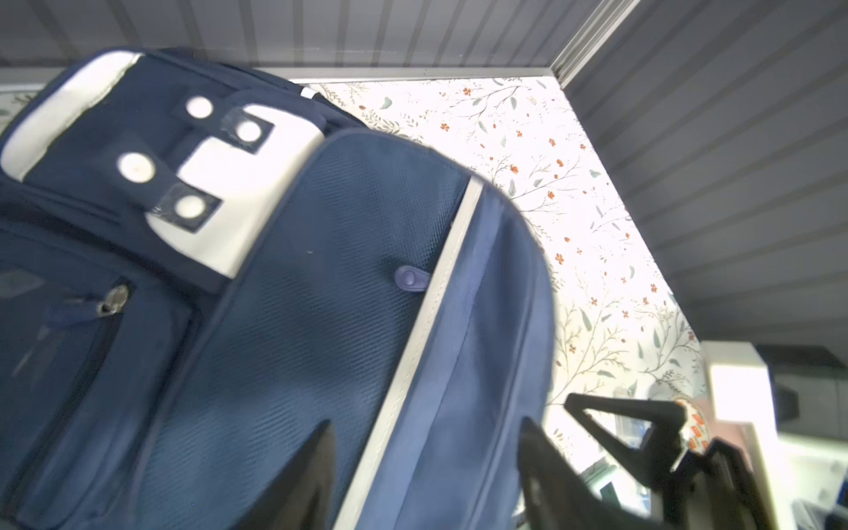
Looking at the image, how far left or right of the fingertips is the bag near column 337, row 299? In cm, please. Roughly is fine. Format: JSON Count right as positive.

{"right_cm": -5}

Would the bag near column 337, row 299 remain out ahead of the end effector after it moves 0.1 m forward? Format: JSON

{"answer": false}

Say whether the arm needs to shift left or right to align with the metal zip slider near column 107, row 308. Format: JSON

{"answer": "left"}

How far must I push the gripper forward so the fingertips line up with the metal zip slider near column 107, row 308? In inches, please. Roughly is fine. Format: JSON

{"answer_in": 3}

